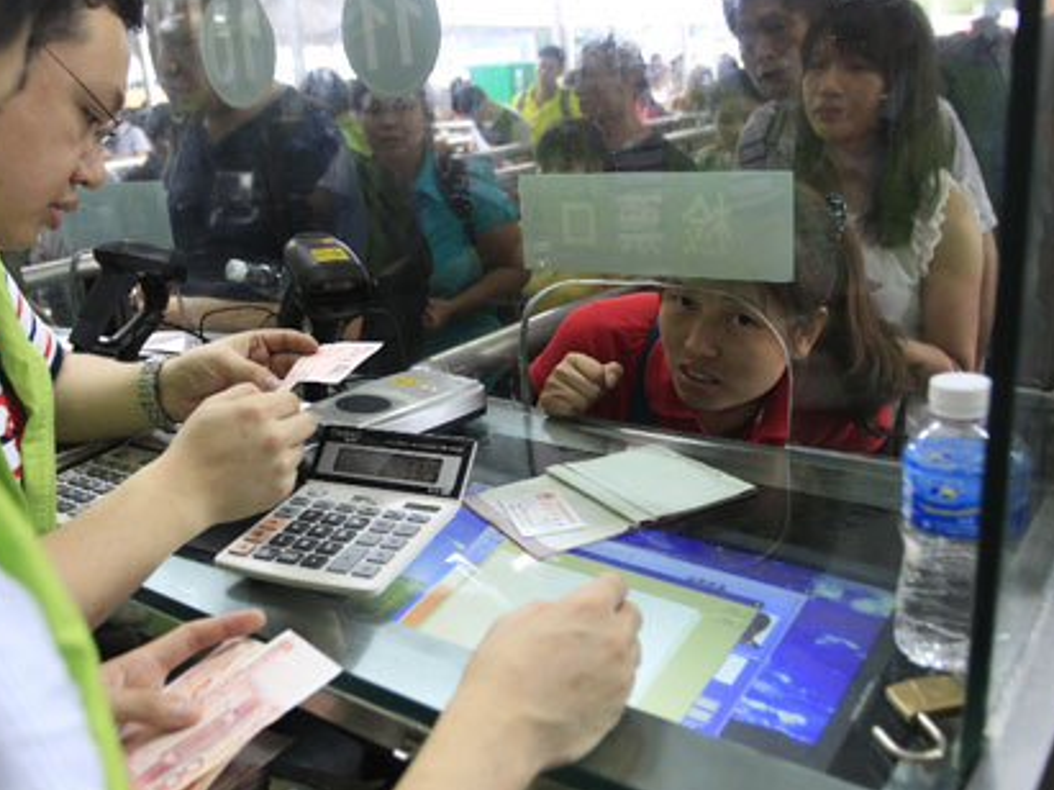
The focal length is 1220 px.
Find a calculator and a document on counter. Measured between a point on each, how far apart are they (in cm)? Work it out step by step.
Calculator: pixel (357, 511), depth ≈ 78.3 cm
Document on counter: pixel (603, 498), depth ≈ 83.3 cm
Gap across the image ≈ 16.5 cm
Depth gap = 83.3 - 78.3 = 5.0 cm
Distance = sqrt(gap across the image^2 + depth gap^2) = sqrt(16.5^2 + 5.0^2) = 17.2 cm
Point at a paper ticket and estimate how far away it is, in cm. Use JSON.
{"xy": [329, 362], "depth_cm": 93.5}
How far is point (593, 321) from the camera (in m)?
1.065
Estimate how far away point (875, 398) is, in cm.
95.3
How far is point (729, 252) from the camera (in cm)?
94.7
